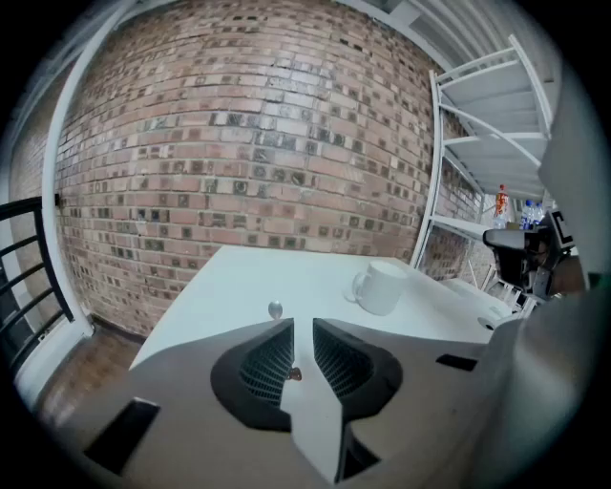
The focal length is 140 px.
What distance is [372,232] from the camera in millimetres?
623

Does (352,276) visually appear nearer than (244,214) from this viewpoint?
Yes

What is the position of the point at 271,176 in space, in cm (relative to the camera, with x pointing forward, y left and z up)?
(46.9, 11.8, 23.3)

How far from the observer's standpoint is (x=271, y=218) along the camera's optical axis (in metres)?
0.510

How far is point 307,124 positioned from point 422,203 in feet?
2.288

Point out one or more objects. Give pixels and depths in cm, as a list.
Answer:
- cup (383, 284): 23.8 cm

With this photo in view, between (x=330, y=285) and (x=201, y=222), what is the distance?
0.488 metres

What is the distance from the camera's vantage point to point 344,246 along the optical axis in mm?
610

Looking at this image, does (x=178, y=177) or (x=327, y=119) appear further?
(x=327, y=119)

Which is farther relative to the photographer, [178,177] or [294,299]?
[178,177]

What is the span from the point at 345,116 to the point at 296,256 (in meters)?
0.585

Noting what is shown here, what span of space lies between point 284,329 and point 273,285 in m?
0.233

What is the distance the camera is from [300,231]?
1.799 ft

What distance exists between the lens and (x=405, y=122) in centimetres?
49.8

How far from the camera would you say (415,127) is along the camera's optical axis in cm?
51.4

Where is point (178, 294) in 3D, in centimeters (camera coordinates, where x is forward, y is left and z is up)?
(50.1, 57.1, -23.2)

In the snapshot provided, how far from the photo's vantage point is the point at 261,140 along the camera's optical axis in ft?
1.396

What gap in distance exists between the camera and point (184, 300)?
0.677 feet
